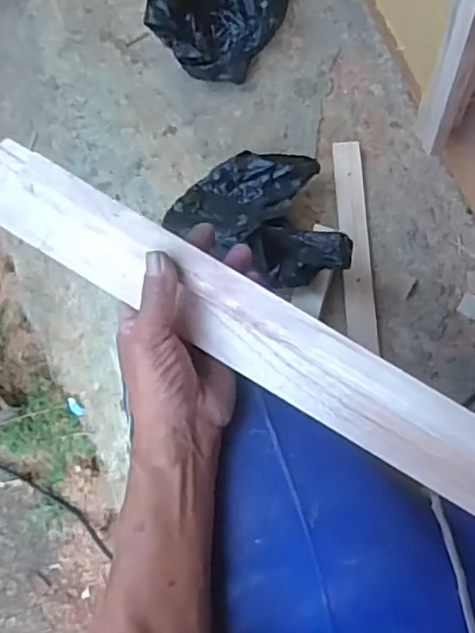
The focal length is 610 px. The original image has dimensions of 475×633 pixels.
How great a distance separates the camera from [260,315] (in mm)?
418

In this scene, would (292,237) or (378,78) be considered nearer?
(292,237)

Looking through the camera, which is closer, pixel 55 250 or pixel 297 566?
pixel 297 566

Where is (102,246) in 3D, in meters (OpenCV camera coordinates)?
(-0.093, -0.050, 0.450)

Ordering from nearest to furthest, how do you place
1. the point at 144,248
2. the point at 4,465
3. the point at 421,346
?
the point at 144,248 → the point at 421,346 → the point at 4,465

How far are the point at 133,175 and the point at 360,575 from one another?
0.588 meters

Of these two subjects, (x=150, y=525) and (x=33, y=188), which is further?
(x=33, y=188)

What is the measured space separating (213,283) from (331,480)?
166 millimetres

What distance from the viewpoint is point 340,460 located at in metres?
0.448

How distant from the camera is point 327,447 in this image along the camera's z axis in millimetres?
450

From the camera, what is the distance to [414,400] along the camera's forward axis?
1.314 ft

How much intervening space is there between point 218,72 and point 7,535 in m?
0.663

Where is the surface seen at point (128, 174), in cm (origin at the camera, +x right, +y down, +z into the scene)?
(-13.6, -18.3, 81.2)

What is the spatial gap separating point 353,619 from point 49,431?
0.579 m

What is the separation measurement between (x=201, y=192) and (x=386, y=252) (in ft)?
0.766

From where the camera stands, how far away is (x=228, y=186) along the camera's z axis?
70.3 cm

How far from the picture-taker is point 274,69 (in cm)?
80.9

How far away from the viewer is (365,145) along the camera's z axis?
2.546 ft

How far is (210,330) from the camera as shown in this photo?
0.440 metres

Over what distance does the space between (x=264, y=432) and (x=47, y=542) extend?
51.7cm

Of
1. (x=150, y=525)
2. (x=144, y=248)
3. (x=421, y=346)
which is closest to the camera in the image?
(x=150, y=525)

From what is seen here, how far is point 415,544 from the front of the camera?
0.417m

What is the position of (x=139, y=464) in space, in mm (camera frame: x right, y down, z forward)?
(-61, 96, 407)
